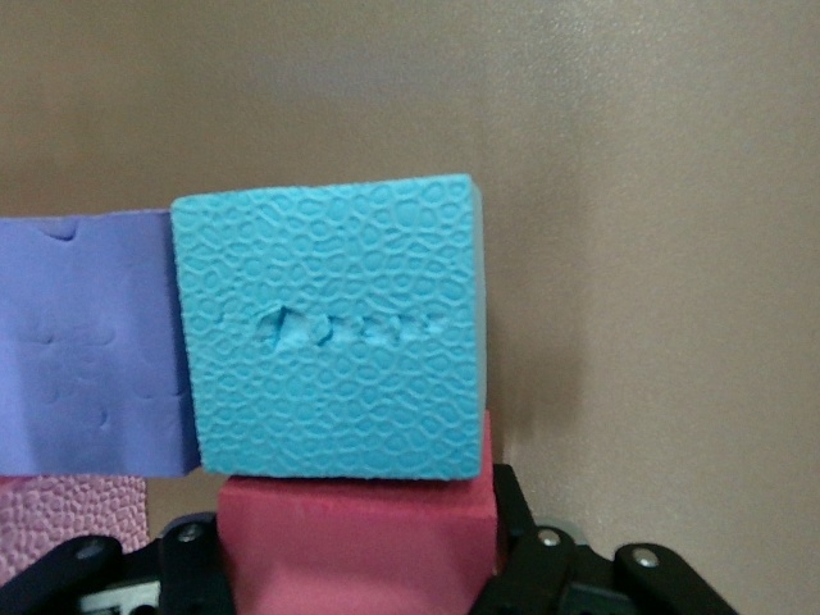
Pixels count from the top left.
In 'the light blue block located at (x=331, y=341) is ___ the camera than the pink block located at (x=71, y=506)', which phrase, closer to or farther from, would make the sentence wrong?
Farther from.
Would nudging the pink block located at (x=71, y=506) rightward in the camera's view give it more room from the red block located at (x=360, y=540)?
No.
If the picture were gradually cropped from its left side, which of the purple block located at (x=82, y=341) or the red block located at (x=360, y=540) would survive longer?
The red block.
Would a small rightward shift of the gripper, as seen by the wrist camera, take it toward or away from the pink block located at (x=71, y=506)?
Away from.
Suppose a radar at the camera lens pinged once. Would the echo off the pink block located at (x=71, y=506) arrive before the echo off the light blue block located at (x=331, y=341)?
No.
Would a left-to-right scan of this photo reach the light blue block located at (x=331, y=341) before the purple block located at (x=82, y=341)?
No.
